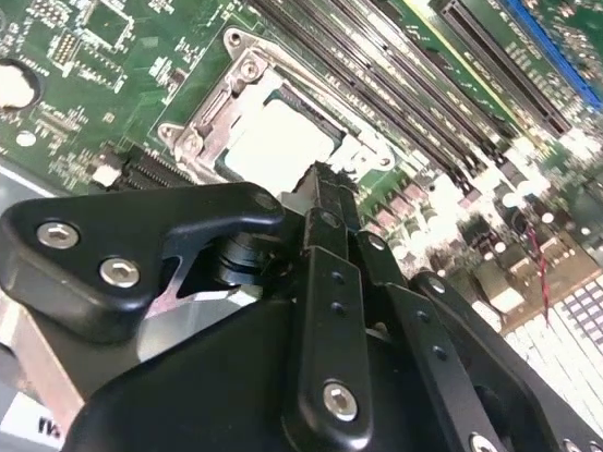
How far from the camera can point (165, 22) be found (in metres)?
0.179

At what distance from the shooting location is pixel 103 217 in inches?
3.11

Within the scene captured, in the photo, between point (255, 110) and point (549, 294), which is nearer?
point (255, 110)

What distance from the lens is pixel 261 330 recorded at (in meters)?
0.078

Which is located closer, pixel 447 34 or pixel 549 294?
pixel 447 34

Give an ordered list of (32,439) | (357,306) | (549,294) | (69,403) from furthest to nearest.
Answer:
(549,294) → (32,439) → (357,306) → (69,403)

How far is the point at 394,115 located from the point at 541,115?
6.8 cm

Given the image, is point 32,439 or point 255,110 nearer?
point 32,439

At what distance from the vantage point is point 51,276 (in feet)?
0.212

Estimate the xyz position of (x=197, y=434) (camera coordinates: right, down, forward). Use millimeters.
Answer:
(-13, 27, 57)

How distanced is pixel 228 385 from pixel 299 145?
154mm

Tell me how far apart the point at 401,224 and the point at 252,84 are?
0.114m

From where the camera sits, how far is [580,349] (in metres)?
0.213

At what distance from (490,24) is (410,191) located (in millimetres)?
84

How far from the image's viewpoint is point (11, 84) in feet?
0.607

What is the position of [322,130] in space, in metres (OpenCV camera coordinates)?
(0.010, -0.045, 0.204)

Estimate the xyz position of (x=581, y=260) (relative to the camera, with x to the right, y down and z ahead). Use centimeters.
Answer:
(15.1, 1.9, 23.3)

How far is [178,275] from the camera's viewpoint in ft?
0.309

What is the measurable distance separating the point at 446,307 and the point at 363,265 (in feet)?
0.075

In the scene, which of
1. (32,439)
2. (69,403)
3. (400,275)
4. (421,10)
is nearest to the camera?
(69,403)

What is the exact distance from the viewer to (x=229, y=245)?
10.5cm

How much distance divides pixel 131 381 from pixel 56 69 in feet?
0.591

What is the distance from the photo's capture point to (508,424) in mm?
89
